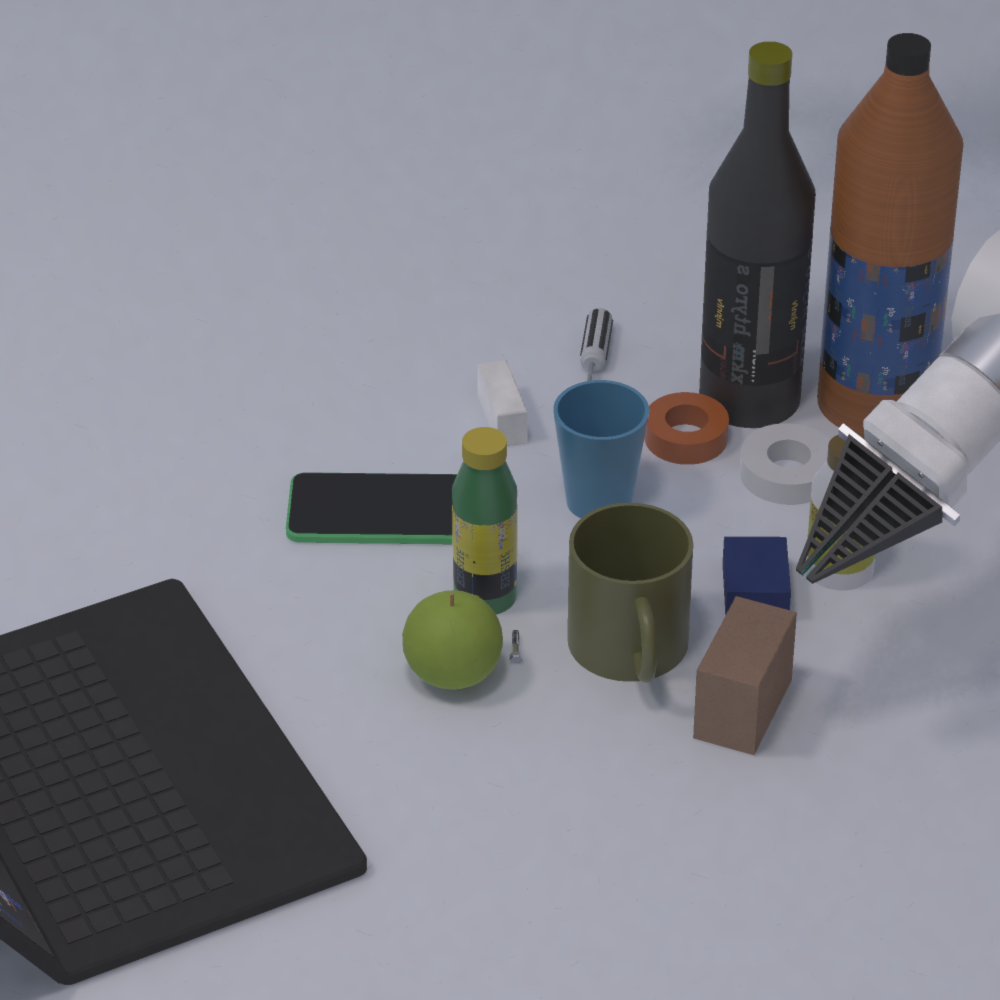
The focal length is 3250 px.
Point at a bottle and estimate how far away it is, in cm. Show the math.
Location: (758, 257)
Edge pixels: (707, 230), (812, 238)
Span in the image = √((812 − 707)² + (238 − 230)²) = 105 px
Real span ≈ 7.5 cm
Depth = focal length × real span / span in the image = 3250 × 7.5 / 105 = 232.1 cm
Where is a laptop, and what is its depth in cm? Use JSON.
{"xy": [146, 789], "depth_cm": 210.0}
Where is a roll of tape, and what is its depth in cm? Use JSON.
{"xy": [779, 448], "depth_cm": 236.7}
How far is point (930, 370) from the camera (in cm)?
208.0
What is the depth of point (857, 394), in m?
2.37
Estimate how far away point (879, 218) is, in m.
2.27
